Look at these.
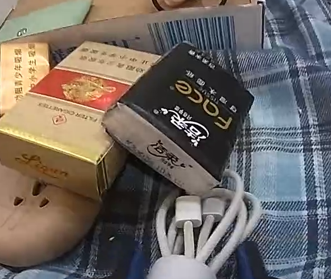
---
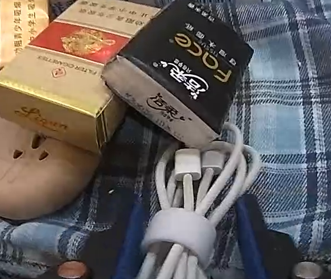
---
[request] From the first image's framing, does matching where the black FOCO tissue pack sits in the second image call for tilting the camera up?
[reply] No
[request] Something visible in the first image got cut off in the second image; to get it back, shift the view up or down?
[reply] Up
